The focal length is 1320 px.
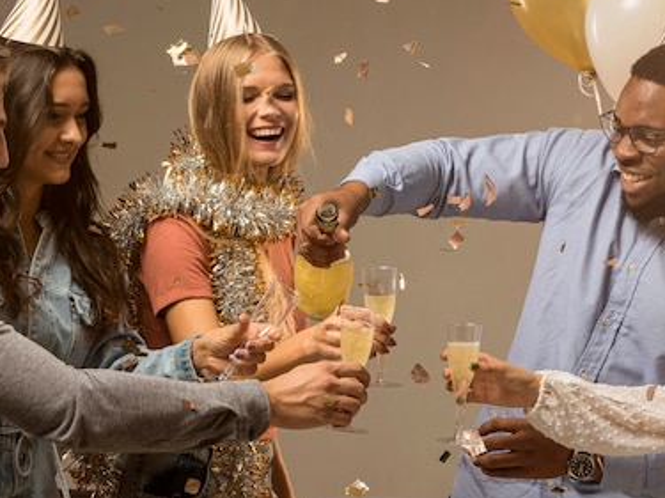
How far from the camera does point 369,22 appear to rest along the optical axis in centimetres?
411

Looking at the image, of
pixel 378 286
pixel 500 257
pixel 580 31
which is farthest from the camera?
pixel 500 257

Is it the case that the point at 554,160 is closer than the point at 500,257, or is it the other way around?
the point at 554,160

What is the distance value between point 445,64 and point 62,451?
5.99 ft

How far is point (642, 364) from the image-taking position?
2.43 meters

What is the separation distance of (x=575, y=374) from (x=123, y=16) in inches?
89.8

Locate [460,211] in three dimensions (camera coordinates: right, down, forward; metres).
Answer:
(0.26, -0.08, 2.72)

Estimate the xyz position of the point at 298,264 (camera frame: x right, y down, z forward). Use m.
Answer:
(-0.06, 0.03, 2.49)

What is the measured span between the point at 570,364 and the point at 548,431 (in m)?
0.17

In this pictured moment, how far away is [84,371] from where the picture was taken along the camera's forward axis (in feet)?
6.26

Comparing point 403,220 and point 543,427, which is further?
point 403,220

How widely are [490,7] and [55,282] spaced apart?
209cm

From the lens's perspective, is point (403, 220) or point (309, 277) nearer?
point (309, 277)

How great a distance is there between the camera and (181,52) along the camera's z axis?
10.4ft

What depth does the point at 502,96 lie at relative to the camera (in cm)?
391

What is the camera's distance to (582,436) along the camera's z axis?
2379 mm

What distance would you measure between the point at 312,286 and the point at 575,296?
492 millimetres

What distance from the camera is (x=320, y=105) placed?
409 cm

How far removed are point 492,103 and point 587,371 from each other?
1.58m

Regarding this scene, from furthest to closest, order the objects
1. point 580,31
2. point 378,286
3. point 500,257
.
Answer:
point 500,257
point 580,31
point 378,286

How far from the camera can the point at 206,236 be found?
2.59 meters

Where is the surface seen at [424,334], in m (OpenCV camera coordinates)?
(0.28, 0.26, 4.00)

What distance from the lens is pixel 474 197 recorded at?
8.89 feet
